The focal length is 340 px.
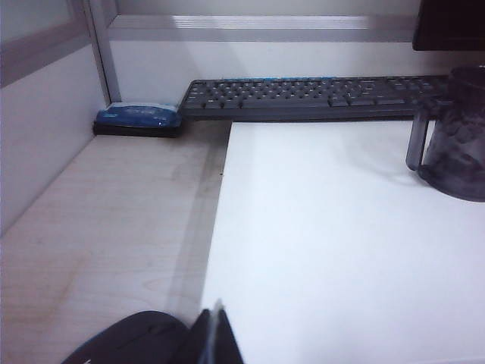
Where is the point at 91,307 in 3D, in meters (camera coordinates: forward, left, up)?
(0.268, 0.121, -0.096)

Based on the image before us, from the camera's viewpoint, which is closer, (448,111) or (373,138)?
(448,111)

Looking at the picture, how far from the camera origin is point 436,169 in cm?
31.1

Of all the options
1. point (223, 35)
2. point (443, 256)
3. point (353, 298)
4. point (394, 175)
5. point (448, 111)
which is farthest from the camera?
point (223, 35)

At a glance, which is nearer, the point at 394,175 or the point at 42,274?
the point at 42,274

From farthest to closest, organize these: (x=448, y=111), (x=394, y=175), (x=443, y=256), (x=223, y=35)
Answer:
1. (x=223, y=35)
2. (x=394, y=175)
3. (x=448, y=111)
4. (x=443, y=256)

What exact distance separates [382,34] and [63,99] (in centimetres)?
46.0

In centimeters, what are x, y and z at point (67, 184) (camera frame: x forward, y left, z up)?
(41.5, 21.7, -0.2)

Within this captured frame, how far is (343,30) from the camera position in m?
0.520

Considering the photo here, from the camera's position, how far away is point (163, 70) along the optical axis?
0.554 metres

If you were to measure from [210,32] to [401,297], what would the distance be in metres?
0.458

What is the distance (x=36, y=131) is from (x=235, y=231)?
275mm

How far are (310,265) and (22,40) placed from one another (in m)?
0.376

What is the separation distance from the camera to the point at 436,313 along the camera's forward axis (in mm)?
206

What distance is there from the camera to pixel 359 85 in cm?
49.9

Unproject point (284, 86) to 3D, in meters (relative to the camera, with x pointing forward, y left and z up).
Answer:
(0.500, -0.053, 0.140)

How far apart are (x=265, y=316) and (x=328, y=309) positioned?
0.126ft

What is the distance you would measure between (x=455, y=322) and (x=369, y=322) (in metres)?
0.050

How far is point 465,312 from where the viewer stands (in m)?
0.207

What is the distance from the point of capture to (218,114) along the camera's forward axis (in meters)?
0.433

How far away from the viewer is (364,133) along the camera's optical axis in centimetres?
42.1

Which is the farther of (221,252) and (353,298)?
(221,252)

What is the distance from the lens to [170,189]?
404 millimetres
